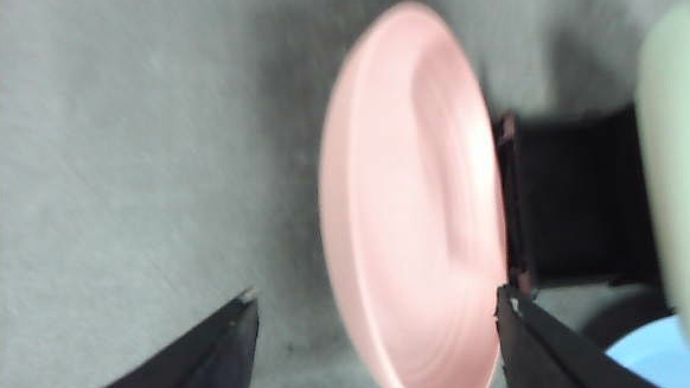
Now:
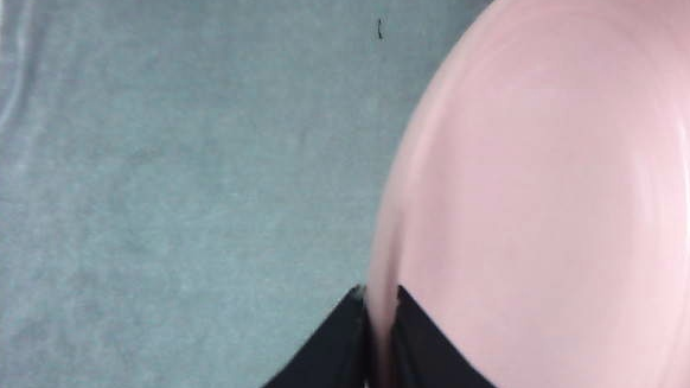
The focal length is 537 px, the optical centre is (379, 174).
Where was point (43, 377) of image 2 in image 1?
out of view
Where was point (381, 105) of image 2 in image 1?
[169, 57]
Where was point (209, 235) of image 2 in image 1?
out of view
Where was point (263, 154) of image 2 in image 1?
[18, 120]
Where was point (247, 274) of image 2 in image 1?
[5, 270]
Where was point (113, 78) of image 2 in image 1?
out of view
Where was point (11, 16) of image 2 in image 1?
out of view
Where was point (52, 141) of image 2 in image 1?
out of view
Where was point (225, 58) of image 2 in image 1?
out of view
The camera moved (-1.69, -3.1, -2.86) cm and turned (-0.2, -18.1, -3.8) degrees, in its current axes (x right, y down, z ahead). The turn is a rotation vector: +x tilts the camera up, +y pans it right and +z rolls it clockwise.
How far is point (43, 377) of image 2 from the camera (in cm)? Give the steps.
In image 1: out of view, so can't triangulate
Depth: about 44.8 cm
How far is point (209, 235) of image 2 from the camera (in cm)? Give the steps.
In image 1: out of view, so can't triangulate
Depth: about 43.2 cm
